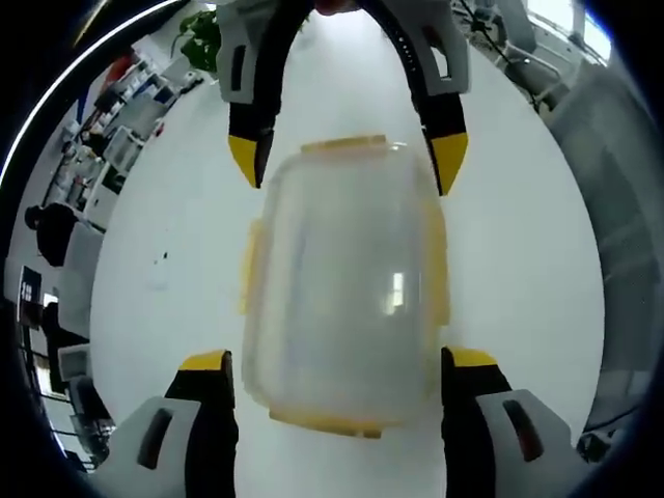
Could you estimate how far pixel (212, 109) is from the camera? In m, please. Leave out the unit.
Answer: 0.412
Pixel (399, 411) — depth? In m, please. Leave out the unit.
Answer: 0.137
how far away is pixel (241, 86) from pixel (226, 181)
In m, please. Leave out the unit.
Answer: 0.220
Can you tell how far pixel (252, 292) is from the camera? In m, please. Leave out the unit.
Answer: 0.206
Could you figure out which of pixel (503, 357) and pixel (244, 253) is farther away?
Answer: pixel (244, 253)
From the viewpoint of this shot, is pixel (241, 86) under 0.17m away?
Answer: Yep.
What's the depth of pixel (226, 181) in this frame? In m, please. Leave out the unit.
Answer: 0.276
